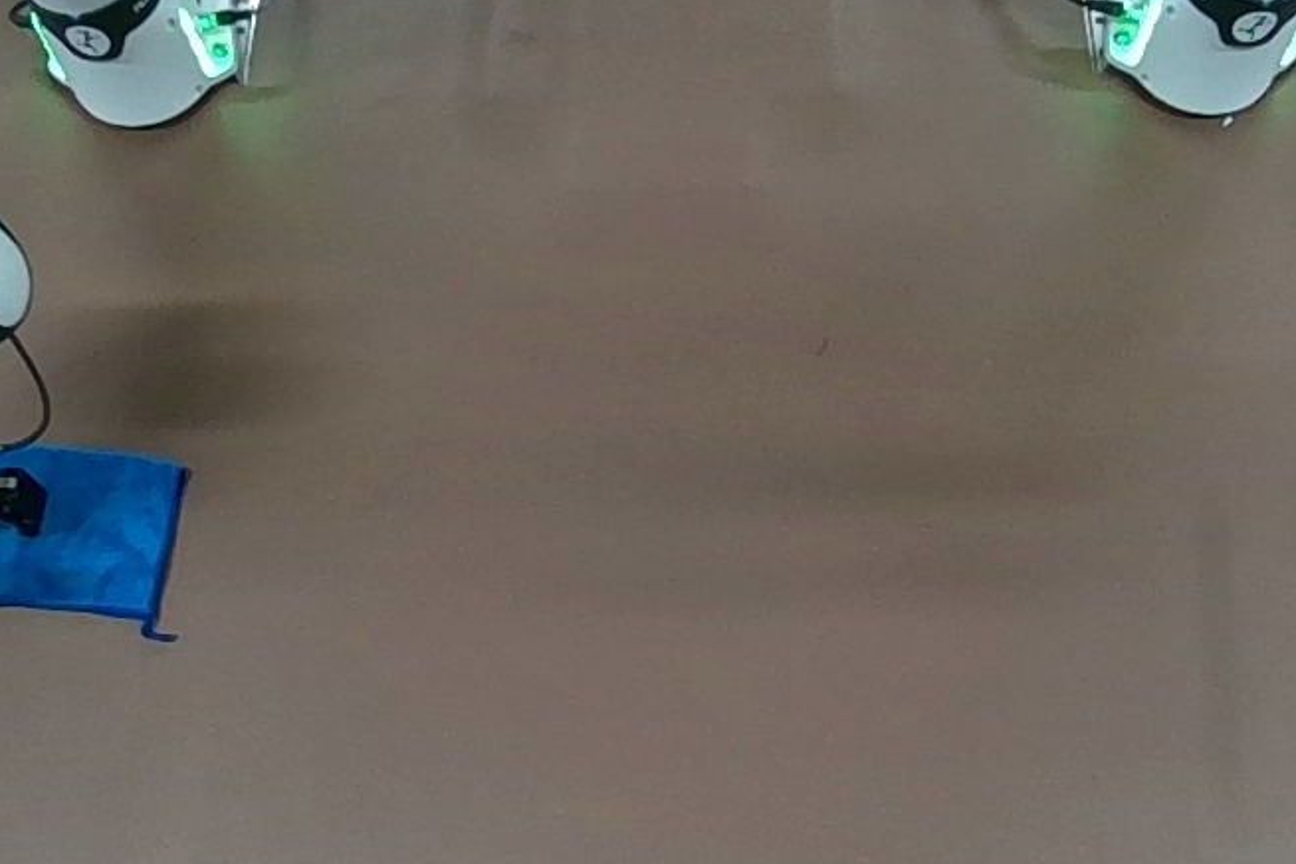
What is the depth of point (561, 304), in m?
1.228
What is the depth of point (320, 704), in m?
1.096
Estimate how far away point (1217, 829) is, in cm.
104.2
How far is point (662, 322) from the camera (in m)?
1.216
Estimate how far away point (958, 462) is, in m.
1.160
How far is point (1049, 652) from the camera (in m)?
1.096
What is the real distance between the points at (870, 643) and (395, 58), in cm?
77.0
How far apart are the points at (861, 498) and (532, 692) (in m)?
0.337
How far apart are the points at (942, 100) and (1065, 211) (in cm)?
17.2
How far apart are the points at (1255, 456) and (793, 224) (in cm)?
47.3
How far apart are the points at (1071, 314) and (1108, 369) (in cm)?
6.5
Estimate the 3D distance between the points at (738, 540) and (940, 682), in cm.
21.1
